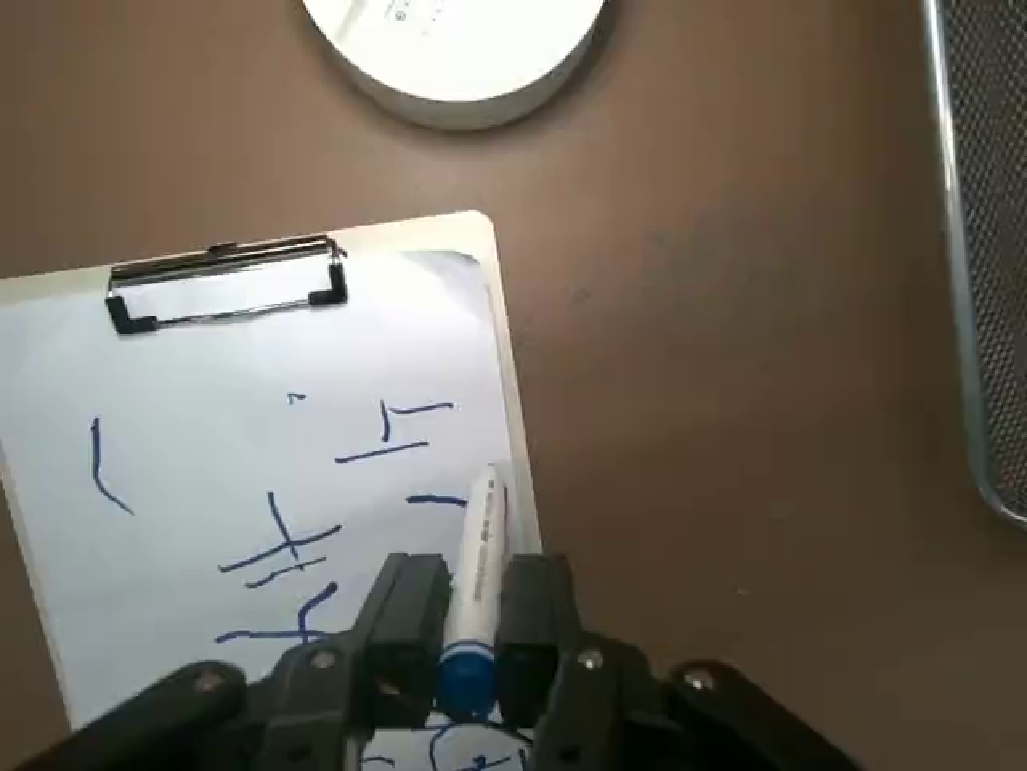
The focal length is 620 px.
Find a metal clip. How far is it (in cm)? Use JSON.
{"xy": [225, 281], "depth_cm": 25.3}
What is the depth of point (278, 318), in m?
0.258
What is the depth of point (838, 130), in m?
0.264
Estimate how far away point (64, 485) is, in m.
0.263
